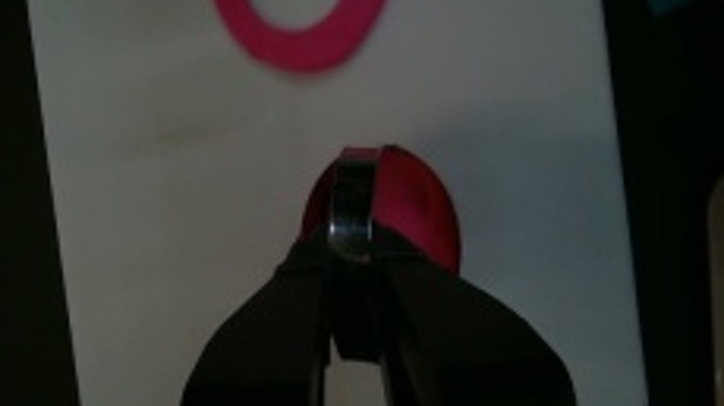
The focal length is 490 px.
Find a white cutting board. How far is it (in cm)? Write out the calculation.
Position in the image: (184, 165)
Opposite edges: (47, 141), (606, 71)
Apparent size = sqrt((606 - 47)^2 + (141 - 71)^2) = 563 px
Actual size ≈ 24.8 cm
Depth = focal length * actual size / apparent size = 490 * 24.8 / 563 = 21.6 cm
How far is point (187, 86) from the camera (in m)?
0.222
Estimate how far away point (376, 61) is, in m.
0.209
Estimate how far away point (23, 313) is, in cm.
24.0
